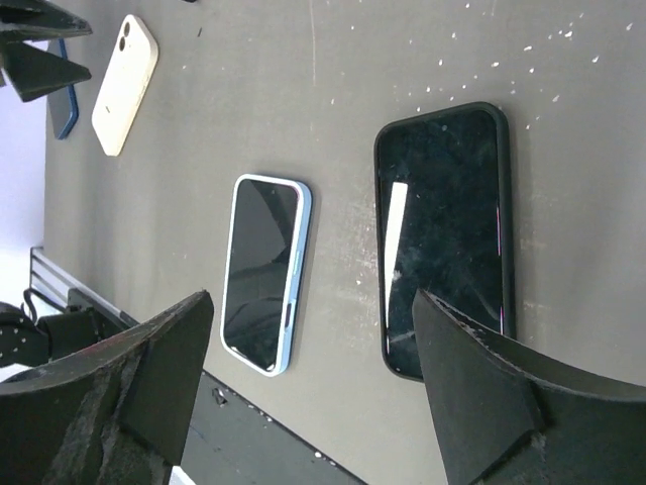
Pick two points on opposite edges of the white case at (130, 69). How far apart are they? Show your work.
Physical size ≈ 15.3 cm
Opposite edges: (103, 149), (145, 25)
Apparent size = √((145 − 103)² + (149 − 25)²) = 131 px
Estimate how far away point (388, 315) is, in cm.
23.9
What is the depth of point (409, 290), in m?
0.229
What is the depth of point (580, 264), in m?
0.184
